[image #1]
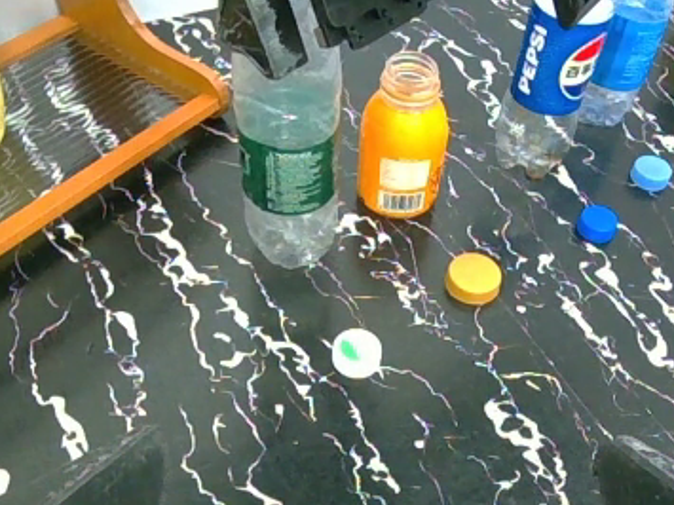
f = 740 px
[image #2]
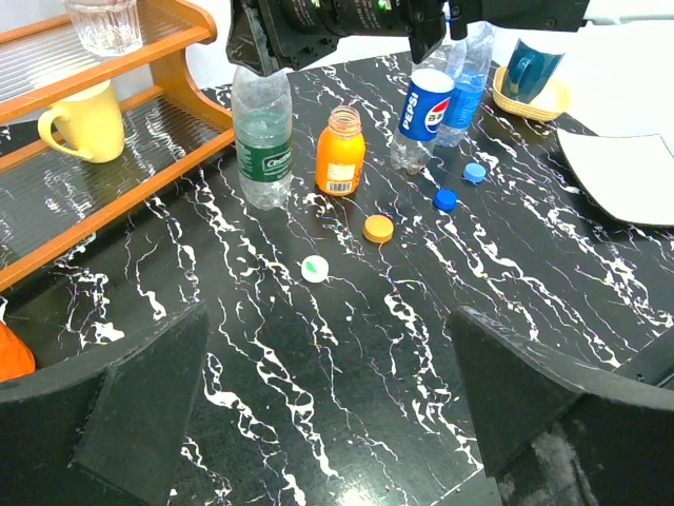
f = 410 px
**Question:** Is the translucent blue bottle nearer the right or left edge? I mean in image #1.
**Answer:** right

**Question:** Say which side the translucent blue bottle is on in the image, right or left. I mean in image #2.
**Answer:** right

